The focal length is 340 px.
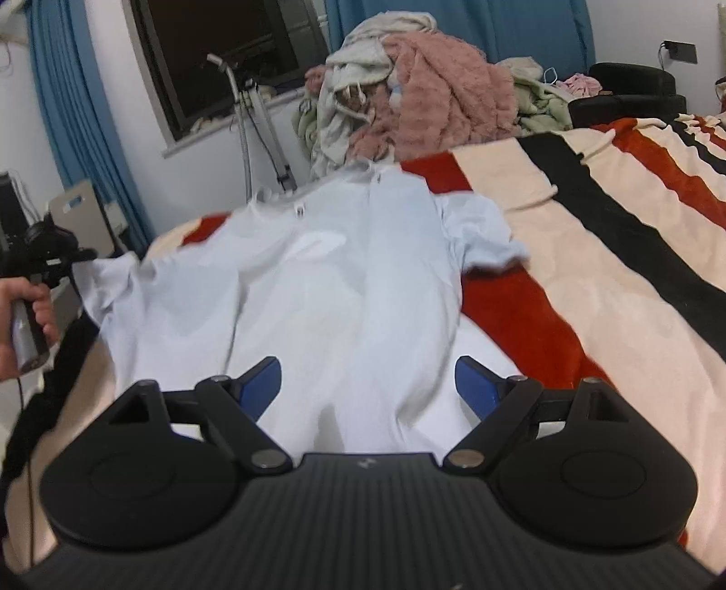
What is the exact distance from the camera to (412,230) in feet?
1.071

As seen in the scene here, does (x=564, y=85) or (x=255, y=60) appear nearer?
(x=564, y=85)

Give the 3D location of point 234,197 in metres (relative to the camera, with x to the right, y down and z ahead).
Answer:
(-0.696, -0.435, 1.612)

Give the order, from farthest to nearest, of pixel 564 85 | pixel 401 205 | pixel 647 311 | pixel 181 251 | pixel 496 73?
pixel 564 85, pixel 496 73, pixel 181 251, pixel 401 205, pixel 647 311

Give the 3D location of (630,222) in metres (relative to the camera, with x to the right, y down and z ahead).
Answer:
(0.309, -0.070, 0.305)

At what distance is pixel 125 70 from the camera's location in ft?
3.838

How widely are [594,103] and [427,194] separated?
960 millimetres

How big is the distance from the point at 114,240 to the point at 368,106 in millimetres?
1205

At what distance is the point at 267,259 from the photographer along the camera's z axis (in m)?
0.392

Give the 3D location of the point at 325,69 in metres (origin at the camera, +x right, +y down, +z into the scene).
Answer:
(-0.162, -0.785, 1.068)

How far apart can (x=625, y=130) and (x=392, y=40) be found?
2.648ft

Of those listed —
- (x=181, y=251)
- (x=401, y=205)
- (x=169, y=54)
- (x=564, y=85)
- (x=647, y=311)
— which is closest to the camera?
(x=647, y=311)

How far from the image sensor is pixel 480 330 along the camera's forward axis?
235 millimetres

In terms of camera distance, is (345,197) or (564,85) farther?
(564,85)

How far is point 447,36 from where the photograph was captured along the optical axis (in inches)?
40.20

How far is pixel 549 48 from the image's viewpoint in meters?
1.265

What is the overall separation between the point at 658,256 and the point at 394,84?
3.159 ft

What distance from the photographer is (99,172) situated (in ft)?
4.319

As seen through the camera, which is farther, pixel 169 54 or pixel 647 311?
pixel 169 54

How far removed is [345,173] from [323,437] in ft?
1.384

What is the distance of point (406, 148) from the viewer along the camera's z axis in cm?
96.8

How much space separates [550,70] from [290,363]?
1645mm

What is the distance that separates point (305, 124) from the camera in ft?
4.148
